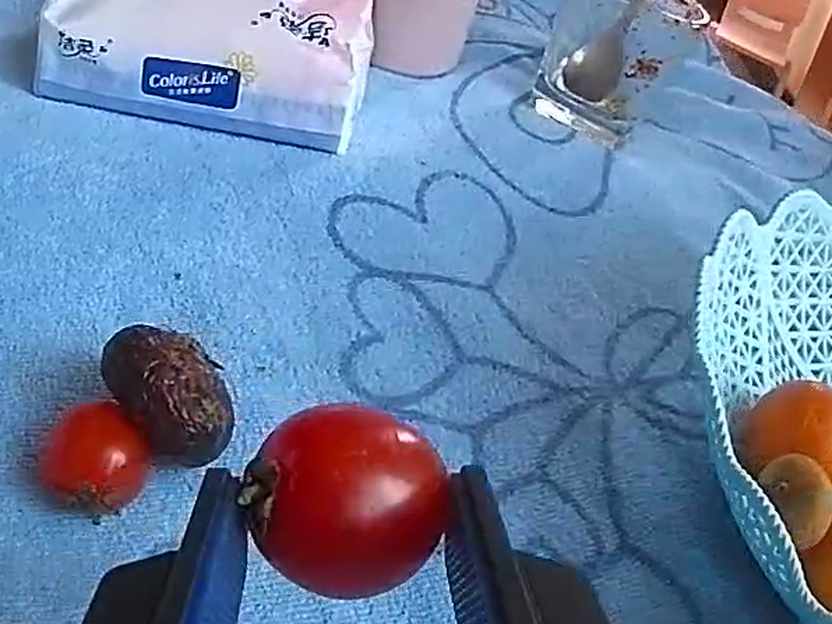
Question: If the arm reached for the image centre instead of the tissue pack, which way would it be off from the tissue pack, right or left?
Answer: Right

Question: Suppose the smaller tomato at (x=95, y=452) and the tissue pack traded spots. Would the smaller tomato at (x=95, y=452) then be nearer the camera than the tissue pack?
Answer: No

Question: As a shutter curtain closes across the frame starting from the right, which is hidden last, the dark brown fruit at (x=168, y=394) or the red tomato at (x=349, y=501)?
Answer: The dark brown fruit

Question: Centered and lined up on top of the tissue pack, would the dark brown fruit at (x=168, y=394) extend past both ends of it?
Answer: No

Question: Counting pixel rows from the top of the image, which of the smaller tomato at (x=95, y=452) or the tissue pack has the higher row index?
Answer: The smaller tomato

Question: If the photo is trimmed a little at a time from the bottom, which of the tissue pack or the smaller tomato at (x=95, y=452) gets cut off first?
Answer: The smaller tomato

